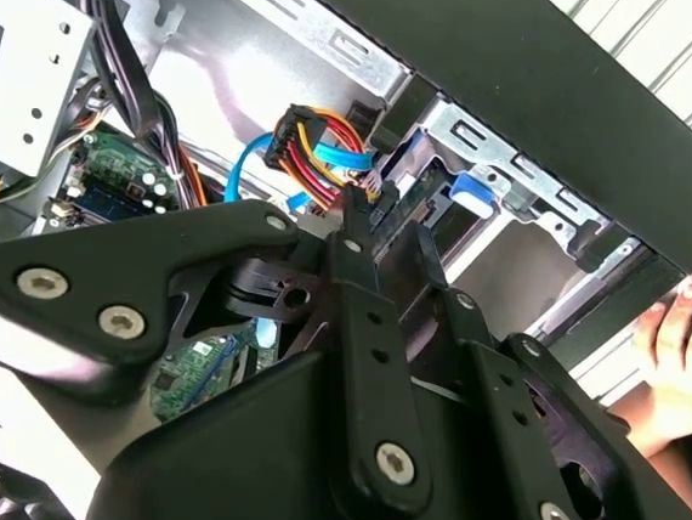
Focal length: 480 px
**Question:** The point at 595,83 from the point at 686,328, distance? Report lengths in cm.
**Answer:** 33 centimetres

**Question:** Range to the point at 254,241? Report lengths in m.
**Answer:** 0.10 metres

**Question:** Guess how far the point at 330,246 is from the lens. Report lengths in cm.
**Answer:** 12 centimetres

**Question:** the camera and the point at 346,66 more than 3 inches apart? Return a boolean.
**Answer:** True

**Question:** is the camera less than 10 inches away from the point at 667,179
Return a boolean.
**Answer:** True

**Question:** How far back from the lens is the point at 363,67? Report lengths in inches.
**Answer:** 6 inches

